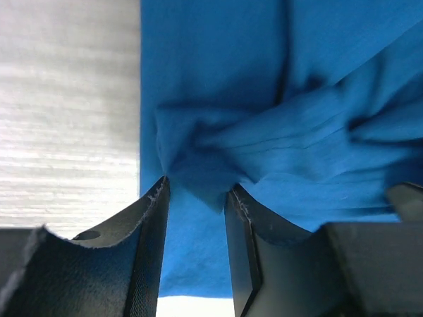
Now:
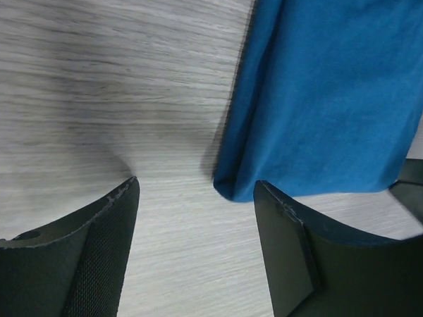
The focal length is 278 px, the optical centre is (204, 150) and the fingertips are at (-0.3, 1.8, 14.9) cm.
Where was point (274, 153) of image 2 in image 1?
[178, 266]
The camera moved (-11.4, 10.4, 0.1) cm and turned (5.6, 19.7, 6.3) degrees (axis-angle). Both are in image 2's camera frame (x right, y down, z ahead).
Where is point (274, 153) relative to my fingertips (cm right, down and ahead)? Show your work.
Same point in image 1: (178, 266)
Lens distortion: small
Corrected for the turn = (178, 266) rotated by (-5.6, -19.7, -6.3) degrees = (87, 321)
Shift in x = 87 − 274 = -187 px
Pixels from centre = 87 − 204 = -117 px
Depth = (focal length × move right − pixels from centre × move ahead) / shift = (278 × (-11.4) − (-117) × 0.1) / (-187) = (-3169.2 − (-11.7)) / (-187) = -3157.5 / (-187) = 16.9 cm
Right of the camera = (x − centre x) × depth / focal length = (274 − 204) × 16.9 / 278 = 4.3 cm
Down from the camera = (y − centre y) × depth / focal length = (153 − 150) × 16.9 / 278 = 0.2 cm
Offset = (right, down, depth) − fingertips = (4.3, 0.2, 16.9) − (-0.3, 1.8, 14.9) = (4.6, -1.6, 2.0) cm
Would closing now pinch that exact spot? no
